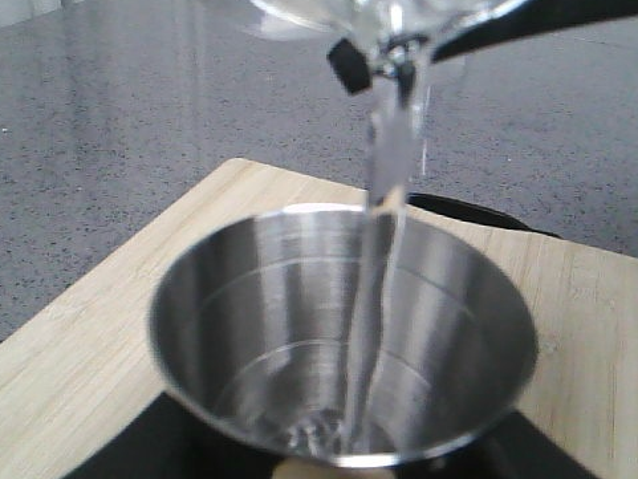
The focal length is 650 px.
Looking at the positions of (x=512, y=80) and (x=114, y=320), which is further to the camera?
(x=512, y=80)

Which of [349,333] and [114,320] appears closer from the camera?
[349,333]

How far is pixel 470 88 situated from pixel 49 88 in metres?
0.345

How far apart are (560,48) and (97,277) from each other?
56.5 cm

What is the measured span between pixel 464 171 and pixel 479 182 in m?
0.015

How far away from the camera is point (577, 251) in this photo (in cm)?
32.9

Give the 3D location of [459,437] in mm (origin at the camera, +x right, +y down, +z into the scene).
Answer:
(17, 24, 81)

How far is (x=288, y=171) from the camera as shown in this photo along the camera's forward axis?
379 mm

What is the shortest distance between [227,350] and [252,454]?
1.66 inches

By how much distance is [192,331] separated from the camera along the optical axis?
0.356 feet

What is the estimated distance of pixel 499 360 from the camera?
0.337ft

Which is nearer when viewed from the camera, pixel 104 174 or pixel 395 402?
pixel 395 402

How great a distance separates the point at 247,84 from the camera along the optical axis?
54.0cm

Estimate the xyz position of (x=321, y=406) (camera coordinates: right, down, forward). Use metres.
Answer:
(0.001, 0.031, 0.123)

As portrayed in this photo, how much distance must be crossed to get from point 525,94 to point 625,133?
3.64 inches

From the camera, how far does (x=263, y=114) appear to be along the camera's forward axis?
1.612 ft

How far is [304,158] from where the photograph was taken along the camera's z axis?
434 mm

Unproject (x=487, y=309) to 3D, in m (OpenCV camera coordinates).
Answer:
(0.028, 0.012, 0.110)

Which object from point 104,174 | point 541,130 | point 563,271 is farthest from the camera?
point 541,130

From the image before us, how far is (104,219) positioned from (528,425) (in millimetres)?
311

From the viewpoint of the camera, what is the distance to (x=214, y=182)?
0.364m

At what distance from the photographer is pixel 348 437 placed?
115mm

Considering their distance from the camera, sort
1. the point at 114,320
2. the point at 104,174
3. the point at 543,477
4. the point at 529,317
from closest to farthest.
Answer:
the point at 543,477, the point at 529,317, the point at 114,320, the point at 104,174
